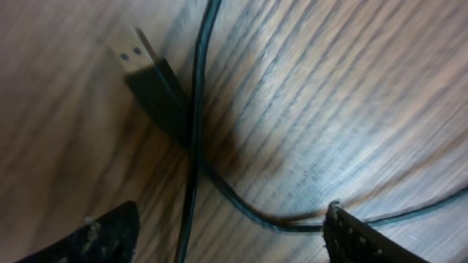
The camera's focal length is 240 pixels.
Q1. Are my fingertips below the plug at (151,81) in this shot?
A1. Yep.

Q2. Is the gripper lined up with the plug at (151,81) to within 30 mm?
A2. Nope.

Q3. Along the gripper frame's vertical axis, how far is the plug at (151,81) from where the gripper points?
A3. 1.9 in up.

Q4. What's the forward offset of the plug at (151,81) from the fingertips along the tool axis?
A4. 1.0 in.

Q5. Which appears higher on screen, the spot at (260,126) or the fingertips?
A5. The spot at (260,126).

